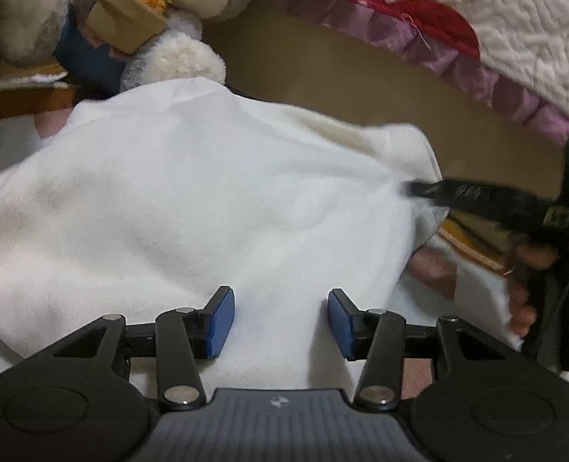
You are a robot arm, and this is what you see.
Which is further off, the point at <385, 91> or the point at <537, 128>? point at <385, 91>
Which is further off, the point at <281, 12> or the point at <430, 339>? point at <281, 12>
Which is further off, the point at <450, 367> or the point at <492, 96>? point at <492, 96>
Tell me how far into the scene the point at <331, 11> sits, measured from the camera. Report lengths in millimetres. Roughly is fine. 373
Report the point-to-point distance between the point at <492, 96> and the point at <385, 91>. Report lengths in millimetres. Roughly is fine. 145
